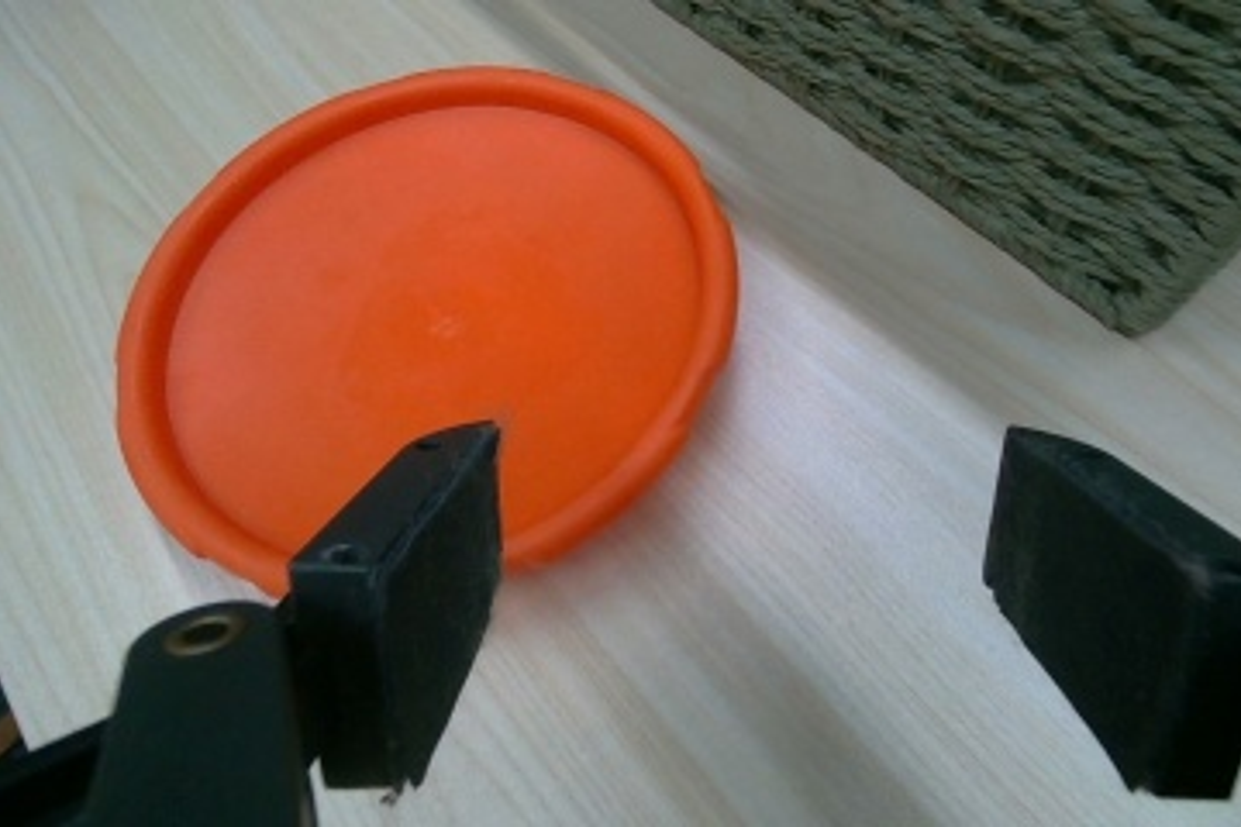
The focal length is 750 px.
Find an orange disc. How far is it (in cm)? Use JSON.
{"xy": [446, 263], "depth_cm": 19.9}
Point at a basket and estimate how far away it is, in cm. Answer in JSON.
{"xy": [1115, 129], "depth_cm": 15.3}
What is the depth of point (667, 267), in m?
0.186
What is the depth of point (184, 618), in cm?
6.5
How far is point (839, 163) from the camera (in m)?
0.215
